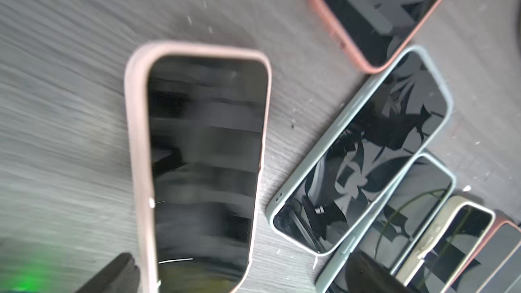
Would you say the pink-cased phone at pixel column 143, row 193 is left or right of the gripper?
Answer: left
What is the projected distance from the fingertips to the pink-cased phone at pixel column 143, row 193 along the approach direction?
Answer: around 0.9in
